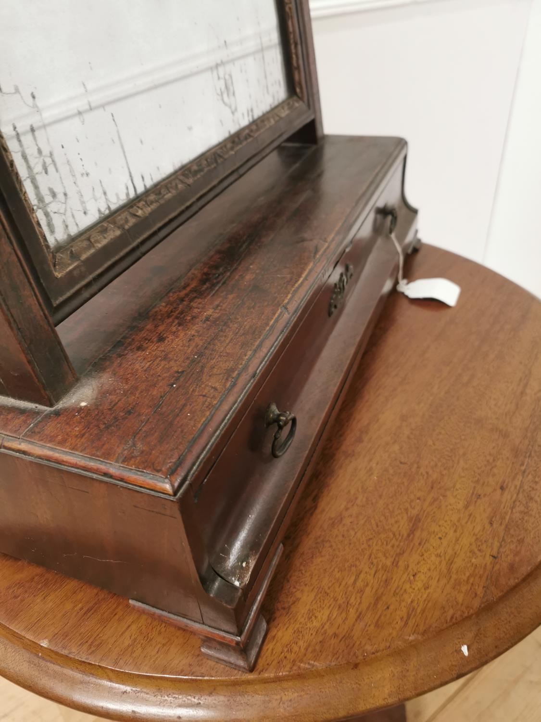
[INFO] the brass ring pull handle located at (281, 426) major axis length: 3.3 cm
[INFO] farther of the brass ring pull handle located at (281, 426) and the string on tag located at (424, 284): The string on tag
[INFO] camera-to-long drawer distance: 51.7 cm
